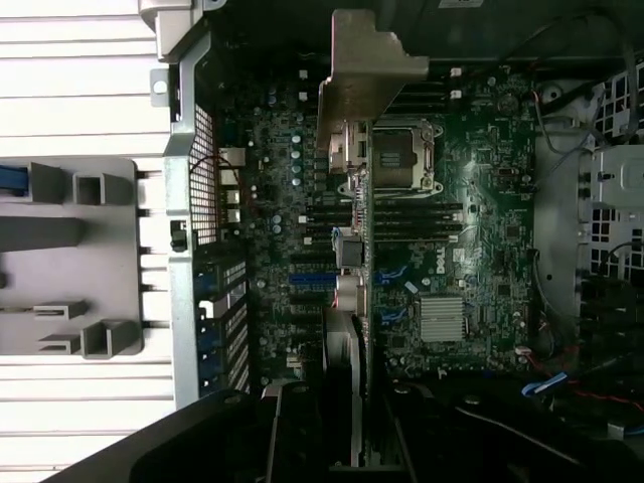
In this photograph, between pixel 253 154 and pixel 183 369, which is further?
pixel 253 154

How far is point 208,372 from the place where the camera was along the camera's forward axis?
11.24 inches

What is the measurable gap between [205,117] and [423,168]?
0.207 meters

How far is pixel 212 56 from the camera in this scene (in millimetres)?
276

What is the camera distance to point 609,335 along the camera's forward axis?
0.326 m

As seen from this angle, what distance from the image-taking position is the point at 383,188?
1.270ft

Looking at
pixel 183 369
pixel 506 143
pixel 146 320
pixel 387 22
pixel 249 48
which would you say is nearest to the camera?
pixel 183 369

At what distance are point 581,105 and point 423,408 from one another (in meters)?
0.428

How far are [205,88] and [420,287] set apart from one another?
0.266 m

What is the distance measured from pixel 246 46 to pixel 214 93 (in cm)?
4.9

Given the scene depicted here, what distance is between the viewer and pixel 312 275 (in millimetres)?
395

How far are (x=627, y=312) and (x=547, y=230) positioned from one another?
0.110m

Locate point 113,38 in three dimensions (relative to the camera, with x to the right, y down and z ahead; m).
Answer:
(-0.214, -0.214, 0.403)

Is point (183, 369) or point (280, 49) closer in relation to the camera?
point (183, 369)

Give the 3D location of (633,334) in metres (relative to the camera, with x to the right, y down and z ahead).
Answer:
(0.256, 0.072, 0.321)

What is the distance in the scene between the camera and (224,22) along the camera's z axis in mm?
272

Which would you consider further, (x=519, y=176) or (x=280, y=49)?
(x=519, y=176)

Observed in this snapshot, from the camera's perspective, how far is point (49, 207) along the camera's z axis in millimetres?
409

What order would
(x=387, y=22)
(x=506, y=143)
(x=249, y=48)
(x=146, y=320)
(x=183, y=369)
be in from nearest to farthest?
(x=183, y=369) < (x=387, y=22) < (x=249, y=48) < (x=506, y=143) < (x=146, y=320)

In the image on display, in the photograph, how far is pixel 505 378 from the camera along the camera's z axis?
399 mm

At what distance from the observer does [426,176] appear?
15.20 inches

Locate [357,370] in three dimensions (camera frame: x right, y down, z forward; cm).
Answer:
(1.1, 3.9, 12.3)

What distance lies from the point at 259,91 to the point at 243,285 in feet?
0.622
